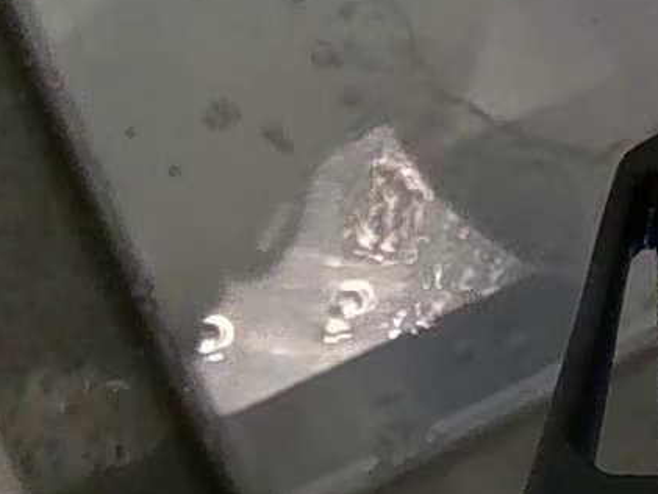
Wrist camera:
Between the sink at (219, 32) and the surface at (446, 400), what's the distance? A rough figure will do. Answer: About 0.18 m.
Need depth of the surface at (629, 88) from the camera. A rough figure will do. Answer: About 0.45 m.
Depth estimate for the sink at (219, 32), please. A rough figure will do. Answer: About 0.44 m.
